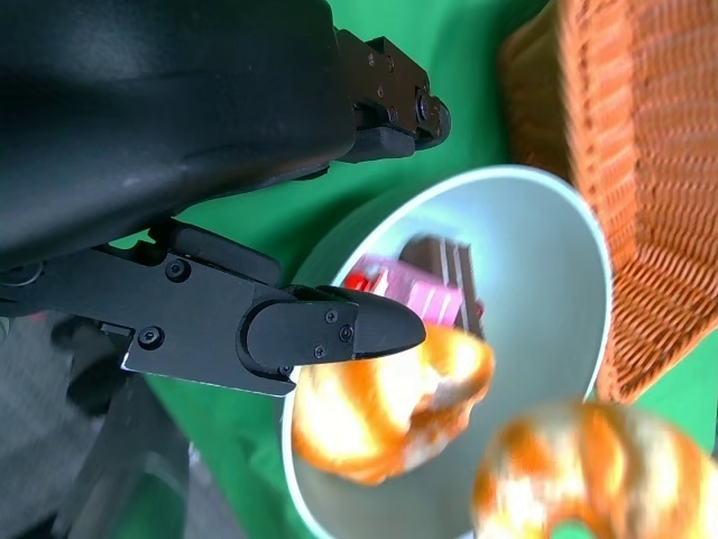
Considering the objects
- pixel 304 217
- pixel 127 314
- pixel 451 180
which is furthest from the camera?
pixel 304 217

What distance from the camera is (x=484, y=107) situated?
0.294 m

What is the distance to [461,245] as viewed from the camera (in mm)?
262

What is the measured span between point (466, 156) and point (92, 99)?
26.4cm

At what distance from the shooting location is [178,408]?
0.259 meters

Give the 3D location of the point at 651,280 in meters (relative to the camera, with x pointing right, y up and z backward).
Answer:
(0.248, -0.008, -0.380)

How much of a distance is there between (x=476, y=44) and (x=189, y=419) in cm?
29.4

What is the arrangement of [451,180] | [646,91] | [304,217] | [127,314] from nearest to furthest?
1. [127,314]
2. [451,180]
3. [304,217]
4. [646,91]

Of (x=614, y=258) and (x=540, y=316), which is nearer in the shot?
(x=540, y=316)

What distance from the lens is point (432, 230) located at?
0.897ft

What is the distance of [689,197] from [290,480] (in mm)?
372

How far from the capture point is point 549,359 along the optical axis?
29.6 cm

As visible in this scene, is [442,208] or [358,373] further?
[442,208]

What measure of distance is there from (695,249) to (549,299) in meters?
0.177

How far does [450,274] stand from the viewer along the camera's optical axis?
10.03 inches

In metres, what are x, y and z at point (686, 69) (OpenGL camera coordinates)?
(0.232, 0.146, -0.316)

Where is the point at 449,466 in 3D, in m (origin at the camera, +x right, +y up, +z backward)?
(0.054, -0.129, -0.289)

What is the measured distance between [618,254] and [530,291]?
0.144 m

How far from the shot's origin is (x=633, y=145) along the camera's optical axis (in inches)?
14.10

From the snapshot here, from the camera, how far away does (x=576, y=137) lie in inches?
8.80

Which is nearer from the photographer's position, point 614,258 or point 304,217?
point 304,217

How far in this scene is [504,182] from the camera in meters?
0.208

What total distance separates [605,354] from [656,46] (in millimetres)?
228
